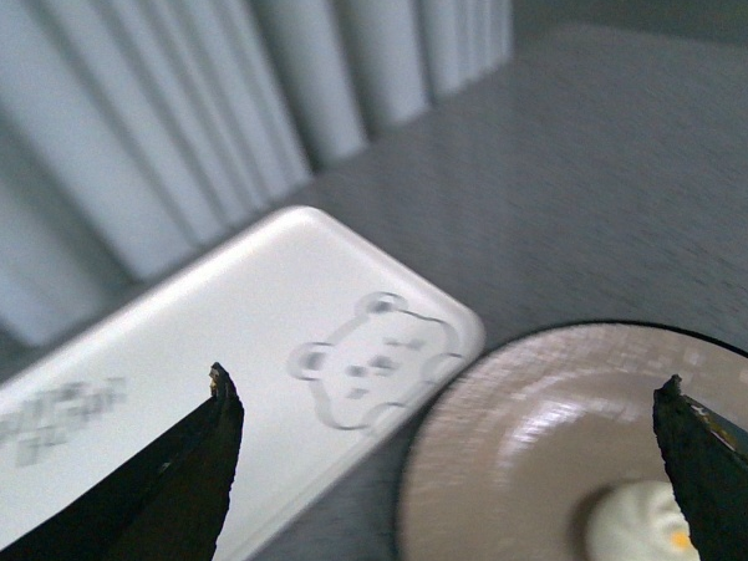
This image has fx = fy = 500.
**Question:** Operator check: the plate at (543, 427) left or right of TCP?
a: left b: right
**Answer:** b: right

